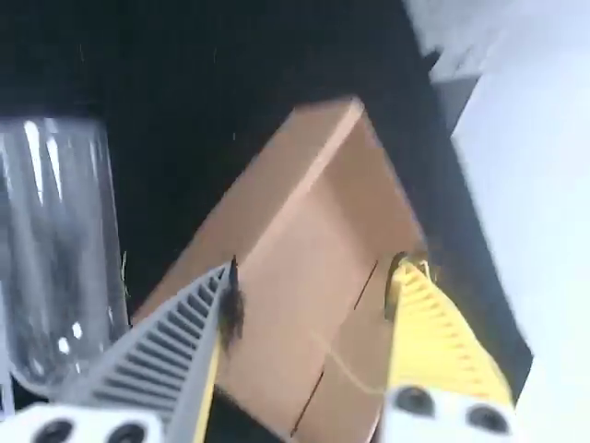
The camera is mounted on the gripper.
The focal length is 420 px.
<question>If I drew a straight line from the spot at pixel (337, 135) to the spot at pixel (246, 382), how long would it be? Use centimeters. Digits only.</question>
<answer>15.2</answer>
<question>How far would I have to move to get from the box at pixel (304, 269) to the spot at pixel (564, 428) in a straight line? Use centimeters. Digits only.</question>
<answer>55.4</answer>
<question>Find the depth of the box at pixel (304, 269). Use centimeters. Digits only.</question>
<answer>28.1</answer>
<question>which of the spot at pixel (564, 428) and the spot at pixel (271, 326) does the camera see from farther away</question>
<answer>spot at pixel (564, 428)</answer>
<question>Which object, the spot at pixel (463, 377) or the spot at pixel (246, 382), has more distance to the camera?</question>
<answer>spot at pixel (246, 382)</answer>
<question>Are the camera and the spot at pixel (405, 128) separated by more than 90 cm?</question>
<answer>No.</answer>
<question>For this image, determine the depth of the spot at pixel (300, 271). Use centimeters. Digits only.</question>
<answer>27.8</answer>
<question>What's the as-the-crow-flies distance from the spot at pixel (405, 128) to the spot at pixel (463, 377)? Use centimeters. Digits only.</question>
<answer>31.7</answer>
